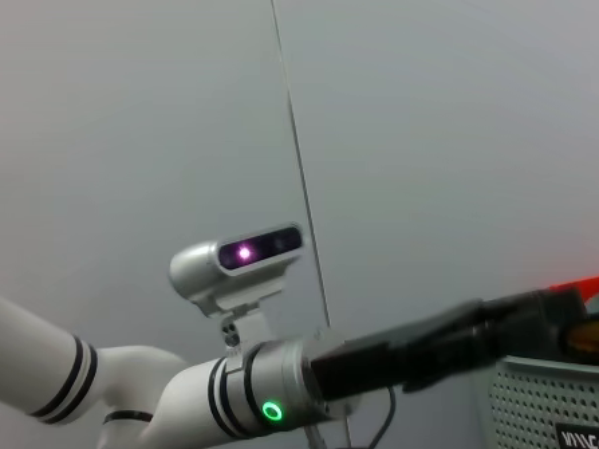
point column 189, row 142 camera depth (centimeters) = 76.0
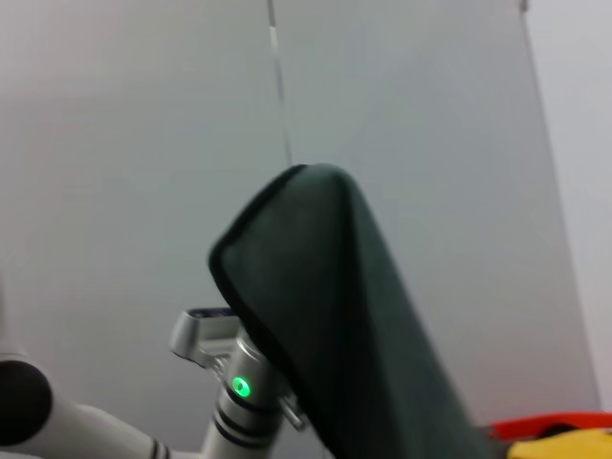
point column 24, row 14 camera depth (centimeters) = 78.9
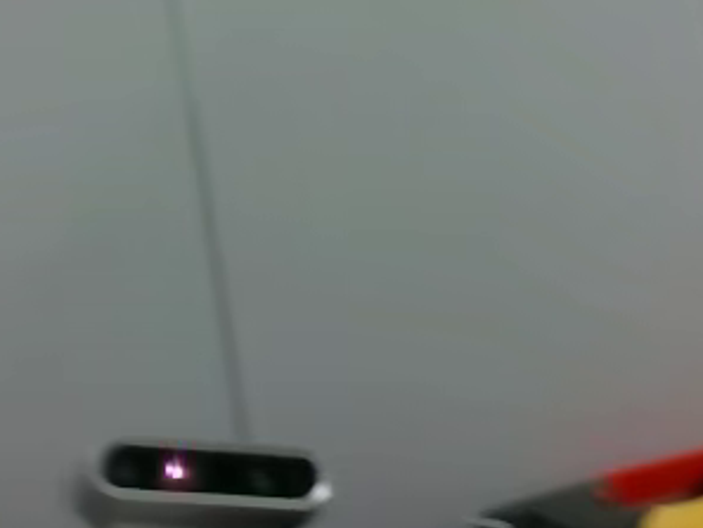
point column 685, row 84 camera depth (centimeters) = 94.7
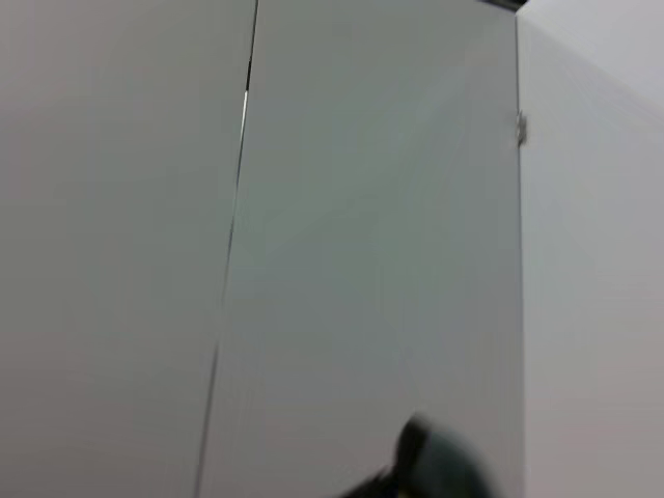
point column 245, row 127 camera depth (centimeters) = 76.3
